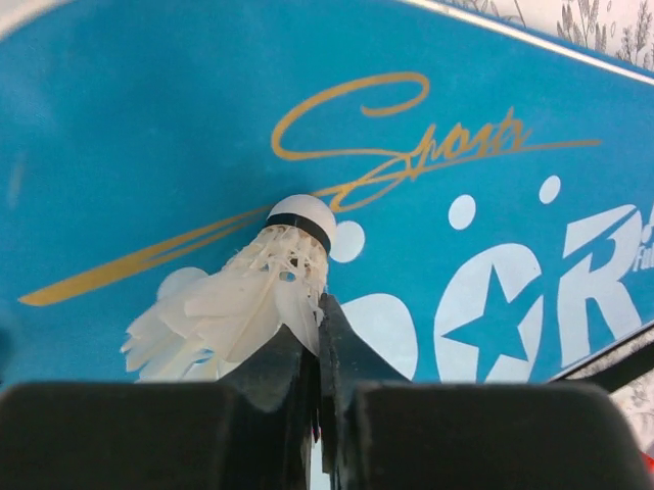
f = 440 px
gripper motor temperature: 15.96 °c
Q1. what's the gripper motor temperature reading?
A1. the gripper motor temperature is 15.96 °c.

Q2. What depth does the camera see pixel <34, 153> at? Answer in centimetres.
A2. ~12.2 cm.

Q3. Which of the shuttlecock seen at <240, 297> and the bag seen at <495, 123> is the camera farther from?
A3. The bag.

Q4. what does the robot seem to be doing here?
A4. it looks like it's picking up or putting down a shuttlecock.

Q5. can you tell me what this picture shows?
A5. a dark gripper is at a white shuttlecock with a black band, over a big blue item with gold and white lettering.

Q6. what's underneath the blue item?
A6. a pale surface with a plant-like print

